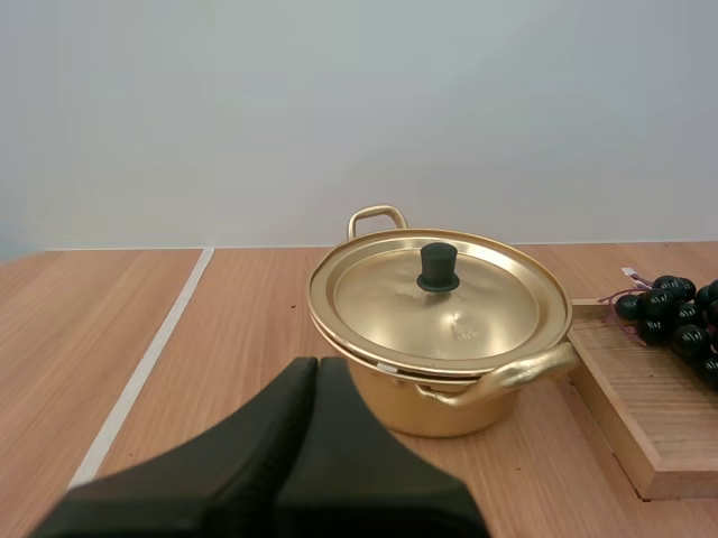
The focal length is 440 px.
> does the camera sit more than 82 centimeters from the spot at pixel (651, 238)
No
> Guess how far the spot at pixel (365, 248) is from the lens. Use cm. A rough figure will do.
Roughly 34 centimeters
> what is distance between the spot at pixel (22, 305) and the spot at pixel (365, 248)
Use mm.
Roughly 327 millimeters
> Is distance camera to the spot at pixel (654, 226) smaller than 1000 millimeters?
Yes
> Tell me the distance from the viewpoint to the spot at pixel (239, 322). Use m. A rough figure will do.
Roughly 0.38 meters
